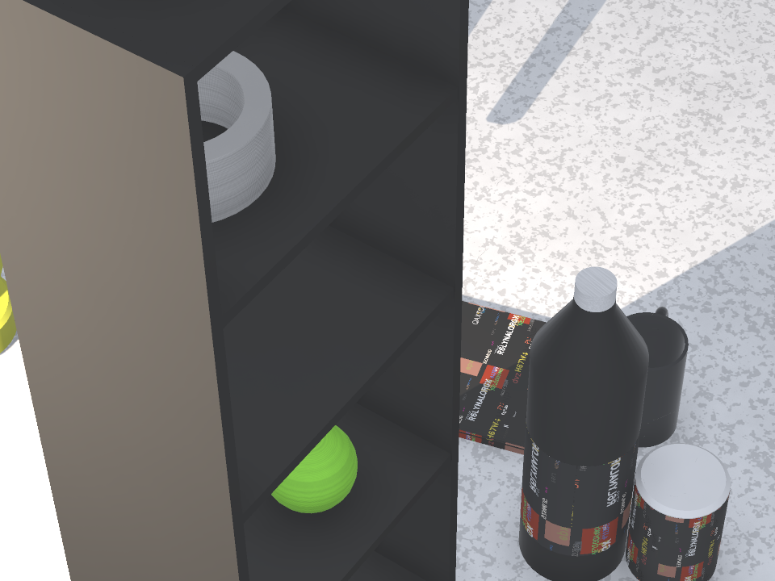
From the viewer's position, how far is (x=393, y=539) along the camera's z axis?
64.08 inches

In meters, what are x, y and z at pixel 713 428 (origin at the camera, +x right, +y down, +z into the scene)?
(0.281, 0.119, 1.755)

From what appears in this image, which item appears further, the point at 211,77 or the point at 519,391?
the point at 519,391

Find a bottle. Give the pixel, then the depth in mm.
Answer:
(582, 434), 1504 mm

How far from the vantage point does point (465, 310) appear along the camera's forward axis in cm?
184.0

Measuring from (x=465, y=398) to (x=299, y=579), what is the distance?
1.262 ft

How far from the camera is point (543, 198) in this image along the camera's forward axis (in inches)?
76.80

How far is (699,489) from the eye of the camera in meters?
1.57

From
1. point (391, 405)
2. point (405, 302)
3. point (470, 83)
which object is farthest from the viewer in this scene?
point (470, 83)

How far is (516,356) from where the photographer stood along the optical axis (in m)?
1.80

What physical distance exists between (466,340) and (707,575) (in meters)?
0.32

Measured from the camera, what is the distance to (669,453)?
5.237 feet

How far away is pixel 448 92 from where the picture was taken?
48.60 inches

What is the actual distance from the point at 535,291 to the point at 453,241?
1.771 ft

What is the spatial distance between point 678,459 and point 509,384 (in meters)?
0.23

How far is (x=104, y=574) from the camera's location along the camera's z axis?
1.40m

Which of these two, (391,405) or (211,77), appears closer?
(211,77)

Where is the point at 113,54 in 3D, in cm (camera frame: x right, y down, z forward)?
(-13.4, -11.6, 99.7)
